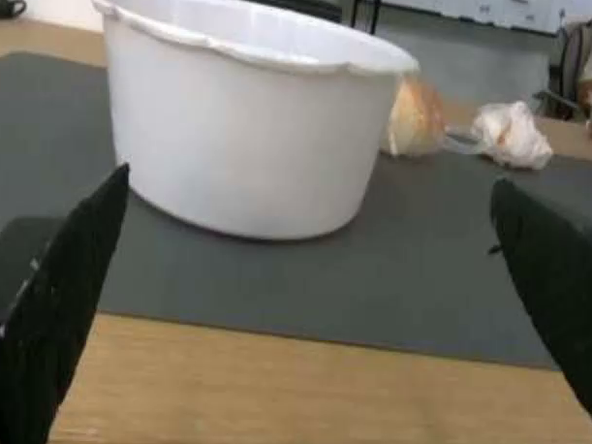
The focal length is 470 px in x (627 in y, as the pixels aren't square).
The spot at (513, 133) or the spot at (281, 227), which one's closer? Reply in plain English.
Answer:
The spot at (281, 227) is in front.
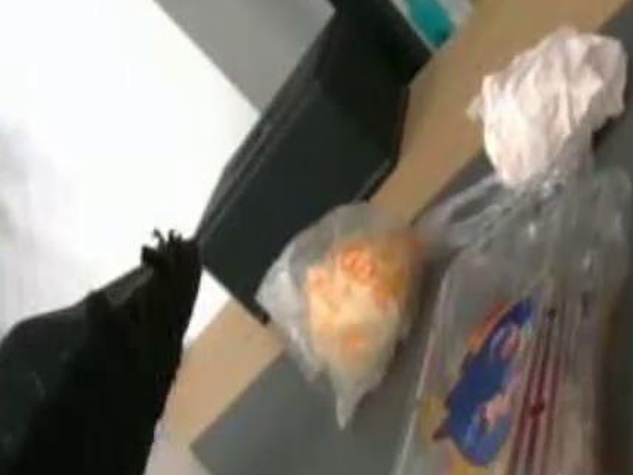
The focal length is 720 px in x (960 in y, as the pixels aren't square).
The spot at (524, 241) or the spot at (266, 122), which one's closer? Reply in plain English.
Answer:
The spot at (524, 241) is in front.
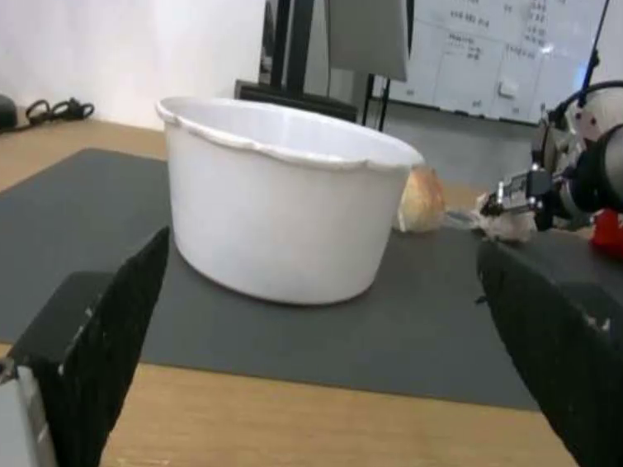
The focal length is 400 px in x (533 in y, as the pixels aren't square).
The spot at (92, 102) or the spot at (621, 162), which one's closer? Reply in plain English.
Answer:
The spot at (621, 162) is in front.
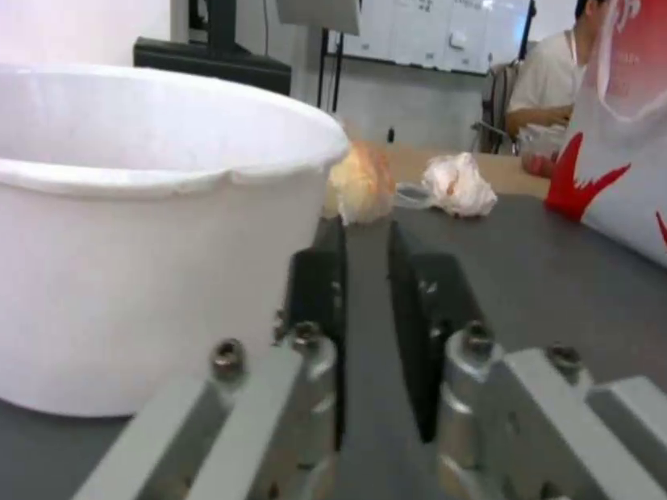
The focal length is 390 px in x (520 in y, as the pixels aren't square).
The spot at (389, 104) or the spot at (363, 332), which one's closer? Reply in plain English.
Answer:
The spot at (363, 332) is in front.
